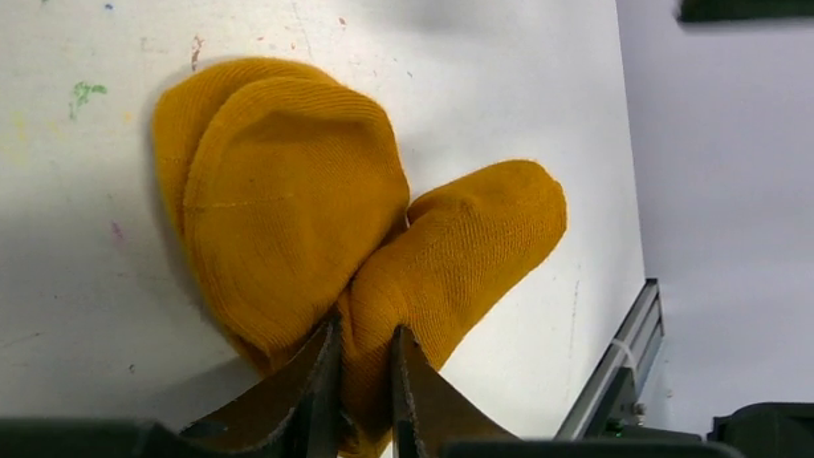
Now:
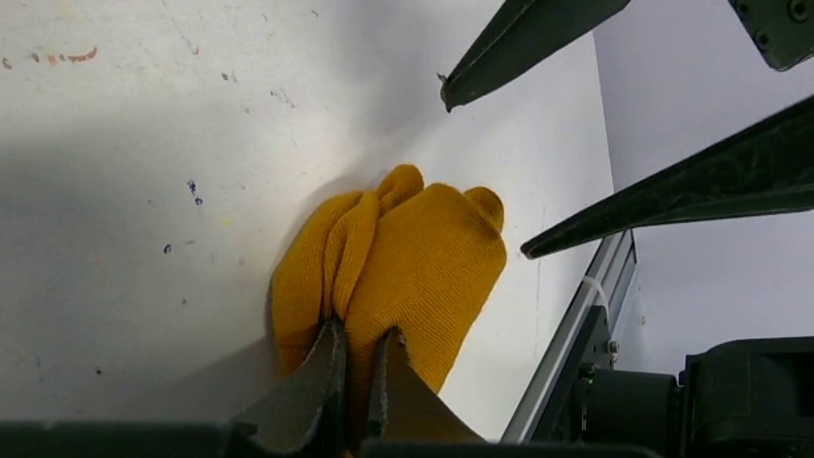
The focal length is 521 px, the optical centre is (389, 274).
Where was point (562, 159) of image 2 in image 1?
[597, 225]
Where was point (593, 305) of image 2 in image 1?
[621, 367]
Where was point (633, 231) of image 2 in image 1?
[661, 303]
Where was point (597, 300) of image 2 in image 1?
[625, 362]
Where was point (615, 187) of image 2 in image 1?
[645, 261]
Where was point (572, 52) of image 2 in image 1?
[609, 132]
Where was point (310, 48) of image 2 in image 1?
[405, 101]
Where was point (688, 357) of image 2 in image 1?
[716, 419]
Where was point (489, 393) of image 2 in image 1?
[524, 426]
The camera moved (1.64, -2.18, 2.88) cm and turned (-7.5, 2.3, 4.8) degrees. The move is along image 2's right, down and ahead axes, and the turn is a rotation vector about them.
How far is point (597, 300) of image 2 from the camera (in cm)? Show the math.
In image 1: (625, 362)
Lens distortion: small
Corrected for the turn = (625, 362) rotated by (7.5, -2.3, -4.8) degrees = (601, 274)
Parallax in y = 274 - 300 = -26 px
Pixels from centre = 274 - 274 = 0 px
Depth = (focal length · move down - pixels from centre · move ahead) / parallax = (521 · (-2.18) - 0 · 2.88) / (-26) = (-1135.78 - 0) / (-26) = -1135.78 / (-26) = 43.7 cm
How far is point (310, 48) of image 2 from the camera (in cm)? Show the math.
In image 1: (405, 101)
Lens distortion: small
Corrected for the turn = (405, 101) rotated by (7.5, -2.3, -4.8) degrees = (366, 22)
Parallax in x = 366 - 310 = 56 px
Pixels from centre = 366 - 389 = -23 px
Depth = (focal length · move right - pixels from centre · move ahead) / parallax = (521 · 1.64 - (-23) · 2.88) / 56 = (854.44 - (-66.24)) / 56 = 920.68 / 56 = 16.4 cm
